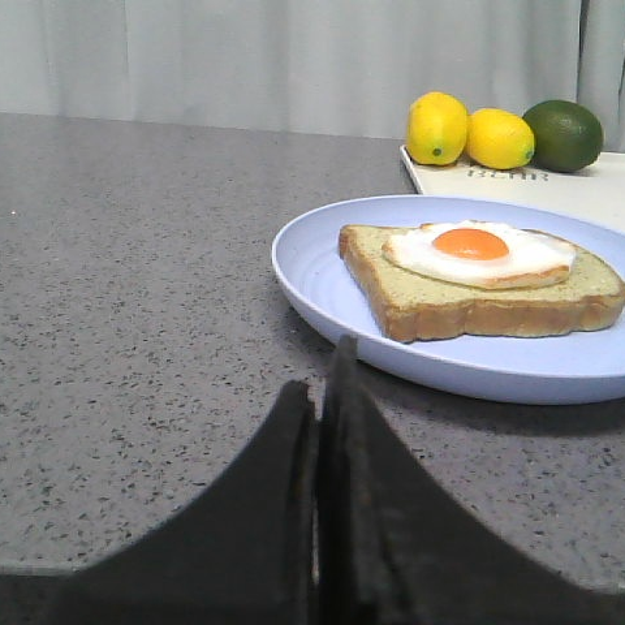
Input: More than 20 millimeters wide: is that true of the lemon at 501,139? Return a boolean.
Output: True
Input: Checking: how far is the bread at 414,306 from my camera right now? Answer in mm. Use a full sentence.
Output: The distance from the camera to the bread at 414,306 is 300 millimeters.
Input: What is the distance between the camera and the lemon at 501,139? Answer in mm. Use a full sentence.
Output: Along the camera's viewing axis, the lemon at 501,139 is 618 millimeters out.
